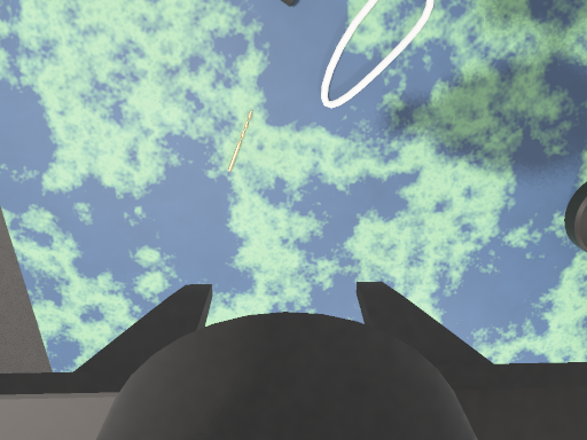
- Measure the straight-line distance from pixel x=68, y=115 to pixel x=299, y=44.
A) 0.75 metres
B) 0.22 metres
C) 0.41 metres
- B) 0.22 metres
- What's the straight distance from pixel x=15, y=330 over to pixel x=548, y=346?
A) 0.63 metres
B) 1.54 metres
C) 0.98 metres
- B) 1.54 metres
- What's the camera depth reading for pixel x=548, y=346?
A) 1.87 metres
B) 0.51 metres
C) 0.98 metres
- B) 0.51 metres
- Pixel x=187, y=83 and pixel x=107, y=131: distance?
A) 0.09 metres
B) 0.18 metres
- A) 0.09 metres
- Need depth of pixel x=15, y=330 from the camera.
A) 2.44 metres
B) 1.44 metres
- B) 1.44 metres
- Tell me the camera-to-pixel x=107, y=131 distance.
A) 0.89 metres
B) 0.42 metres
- B) 0.42 metres
